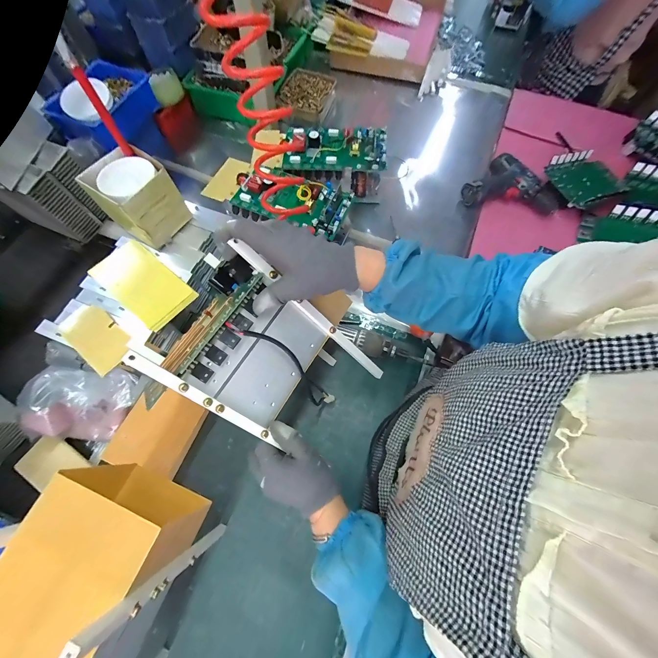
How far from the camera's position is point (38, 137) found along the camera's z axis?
1.870ft

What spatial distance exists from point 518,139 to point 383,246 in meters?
0.569

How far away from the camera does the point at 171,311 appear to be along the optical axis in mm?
506

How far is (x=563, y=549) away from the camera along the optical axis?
15.7 cm

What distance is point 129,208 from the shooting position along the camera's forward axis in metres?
0.455

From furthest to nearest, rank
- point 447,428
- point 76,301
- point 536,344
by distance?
point 76,301 > point 447,428 > point 536,344

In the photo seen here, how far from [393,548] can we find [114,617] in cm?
22.9

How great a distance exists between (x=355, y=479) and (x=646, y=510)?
0.394 m

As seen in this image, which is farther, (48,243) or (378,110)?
(378,110)

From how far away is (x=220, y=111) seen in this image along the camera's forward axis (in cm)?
81.0

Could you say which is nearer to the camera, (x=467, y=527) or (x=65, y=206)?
(x=467, y=527)

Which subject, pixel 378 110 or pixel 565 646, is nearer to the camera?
pixel 565 646

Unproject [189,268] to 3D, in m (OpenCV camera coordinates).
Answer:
(-0.267, -0.116, 0.543)

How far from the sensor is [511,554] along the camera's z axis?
172 millimetres

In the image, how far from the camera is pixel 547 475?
18.2cm

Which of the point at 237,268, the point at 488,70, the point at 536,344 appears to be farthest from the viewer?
the point at 488,70

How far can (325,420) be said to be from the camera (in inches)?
20.43

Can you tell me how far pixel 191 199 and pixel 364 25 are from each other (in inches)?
31.26

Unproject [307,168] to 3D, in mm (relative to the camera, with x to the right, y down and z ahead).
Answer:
(-47, -352, 622)

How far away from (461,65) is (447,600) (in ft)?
4.269

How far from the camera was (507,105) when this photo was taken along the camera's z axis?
2.831 ft

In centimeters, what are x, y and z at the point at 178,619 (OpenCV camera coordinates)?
(-22.1, 42.7, 41.7)

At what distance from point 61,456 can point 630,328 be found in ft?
2.444
